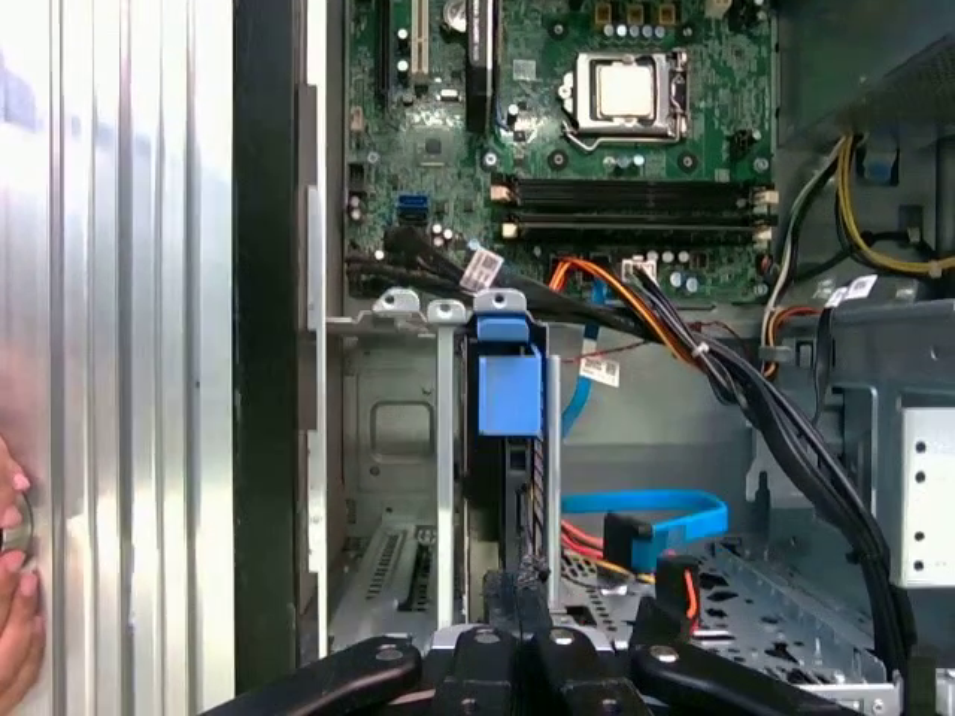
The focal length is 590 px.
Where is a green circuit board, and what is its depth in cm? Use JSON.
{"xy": [412, 145], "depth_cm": 33.2}
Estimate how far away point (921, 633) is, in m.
0.227
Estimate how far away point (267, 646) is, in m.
0.179
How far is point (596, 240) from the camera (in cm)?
33.1
